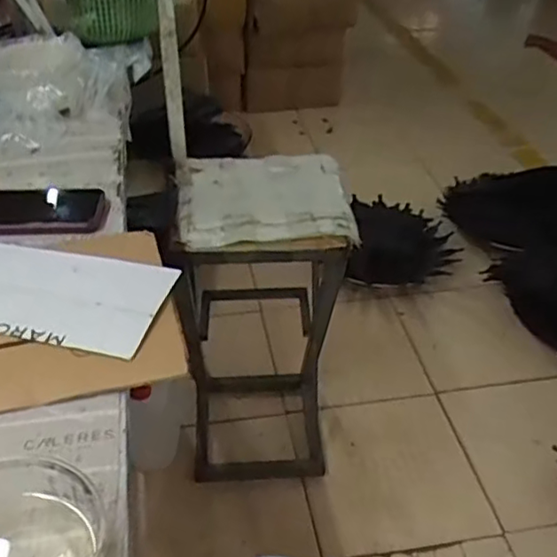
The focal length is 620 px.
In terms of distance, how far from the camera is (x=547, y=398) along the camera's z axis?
1.592m

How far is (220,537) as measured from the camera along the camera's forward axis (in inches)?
52.63

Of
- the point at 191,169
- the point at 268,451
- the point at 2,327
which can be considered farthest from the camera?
the point at 268,451

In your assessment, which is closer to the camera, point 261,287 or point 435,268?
point 261,287

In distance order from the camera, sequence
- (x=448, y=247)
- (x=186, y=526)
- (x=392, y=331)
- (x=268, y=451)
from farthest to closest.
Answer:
(x=448, y=247), (x=392, y=331), (x=268, y=451), (x=186, y=526)

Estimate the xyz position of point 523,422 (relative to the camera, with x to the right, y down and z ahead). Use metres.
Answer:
(0.605, 0.356, 1.546)

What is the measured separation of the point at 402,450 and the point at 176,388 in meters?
0.571

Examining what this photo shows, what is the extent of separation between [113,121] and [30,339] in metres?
0.471

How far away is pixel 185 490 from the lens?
137.1 centimetres

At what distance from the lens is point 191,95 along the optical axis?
251.8 cm

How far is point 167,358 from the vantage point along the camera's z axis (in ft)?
1.812

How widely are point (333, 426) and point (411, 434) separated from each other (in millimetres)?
199

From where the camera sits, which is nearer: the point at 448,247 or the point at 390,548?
the point at 390,548

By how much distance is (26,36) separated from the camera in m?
1.008

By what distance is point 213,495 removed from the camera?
4.524ft

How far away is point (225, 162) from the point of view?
122.1 centimetres

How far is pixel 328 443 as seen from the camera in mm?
1485

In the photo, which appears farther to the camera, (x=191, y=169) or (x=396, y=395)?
(x=396, y=395)

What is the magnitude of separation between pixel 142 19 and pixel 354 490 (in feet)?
3.528

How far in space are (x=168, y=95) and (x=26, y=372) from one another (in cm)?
80.0

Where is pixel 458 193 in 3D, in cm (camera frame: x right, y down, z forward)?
(62.4, -29.3, 221.5)

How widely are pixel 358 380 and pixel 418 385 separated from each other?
0.156 m

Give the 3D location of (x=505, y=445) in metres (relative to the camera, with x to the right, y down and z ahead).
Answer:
(0.546, 0.404, 1.506)
